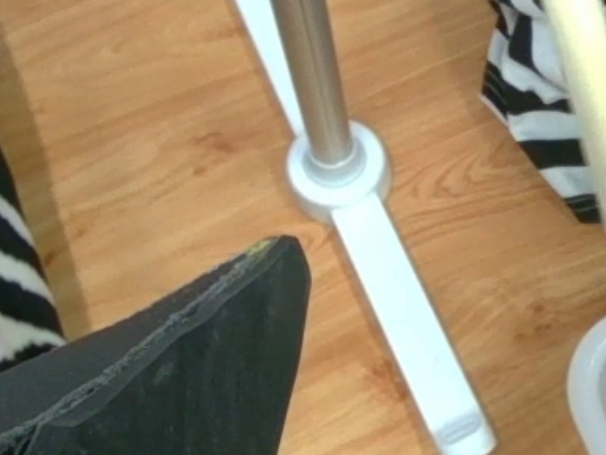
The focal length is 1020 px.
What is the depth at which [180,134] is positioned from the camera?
2.183ft

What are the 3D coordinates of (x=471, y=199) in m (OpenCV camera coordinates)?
(0.101, -0.017, 0.610)

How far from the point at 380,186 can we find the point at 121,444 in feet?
1.690

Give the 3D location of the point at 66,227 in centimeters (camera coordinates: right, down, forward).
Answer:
(-13.1, -0.2, 65.6)

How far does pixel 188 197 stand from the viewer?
2.128ft

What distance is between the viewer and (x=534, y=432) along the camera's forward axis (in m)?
0.554

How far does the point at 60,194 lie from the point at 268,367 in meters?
0.546

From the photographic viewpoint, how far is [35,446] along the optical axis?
0.086 meters

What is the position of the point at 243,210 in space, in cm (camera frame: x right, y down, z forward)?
(-3.1, -1.1, 63.8)

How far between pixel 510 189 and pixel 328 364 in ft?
0.477

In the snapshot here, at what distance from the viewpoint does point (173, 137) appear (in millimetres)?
665

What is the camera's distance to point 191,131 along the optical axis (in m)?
0.665

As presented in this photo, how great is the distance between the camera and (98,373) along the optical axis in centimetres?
10.2

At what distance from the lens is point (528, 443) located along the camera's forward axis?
552 millimetres

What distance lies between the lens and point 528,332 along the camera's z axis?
1.883 ft

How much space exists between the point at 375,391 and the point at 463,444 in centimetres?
6.6
